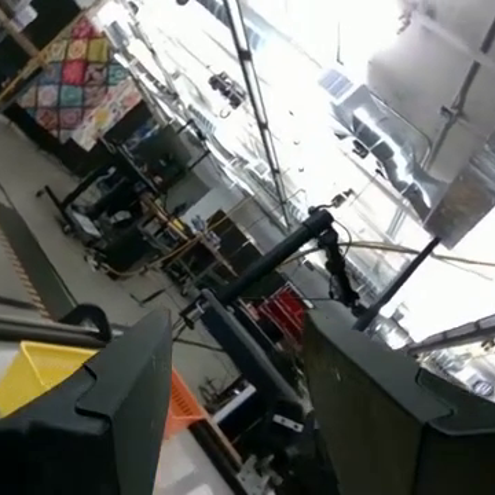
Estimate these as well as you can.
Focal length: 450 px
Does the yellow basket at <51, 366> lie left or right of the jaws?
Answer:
Left.
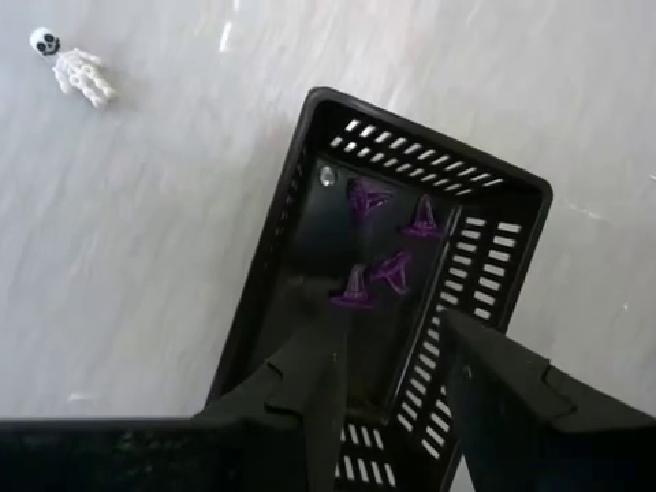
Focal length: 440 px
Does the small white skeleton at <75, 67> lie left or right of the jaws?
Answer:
Left.
